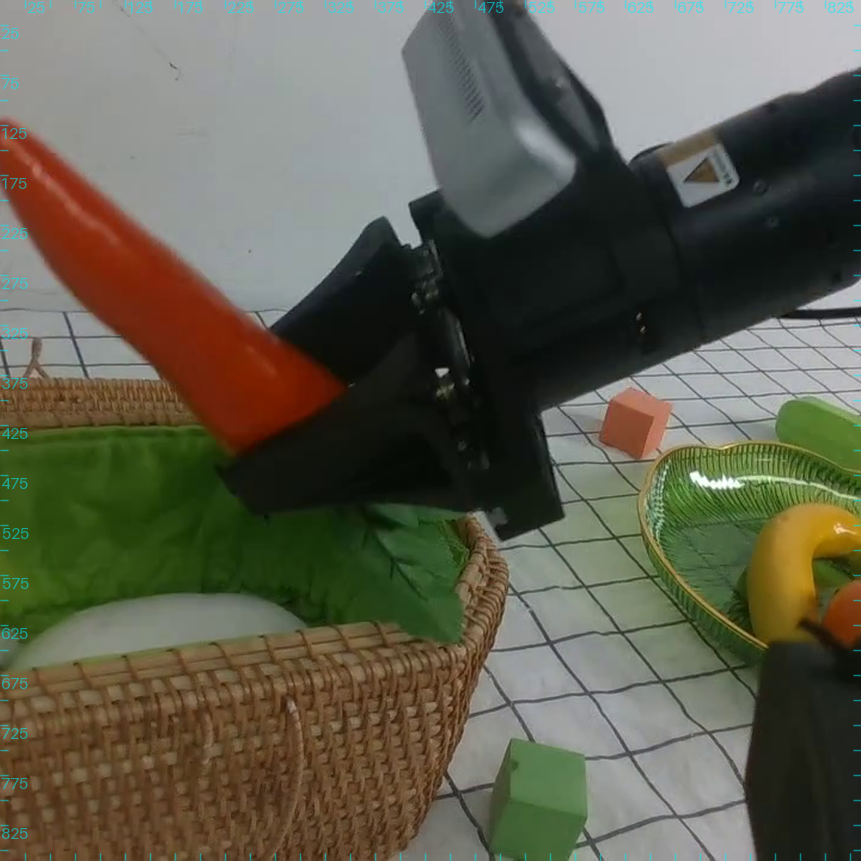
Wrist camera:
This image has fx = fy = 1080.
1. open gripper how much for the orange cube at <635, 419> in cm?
about 4.5 centimeters
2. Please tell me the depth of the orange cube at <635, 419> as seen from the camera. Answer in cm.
about 78.0 centimeters
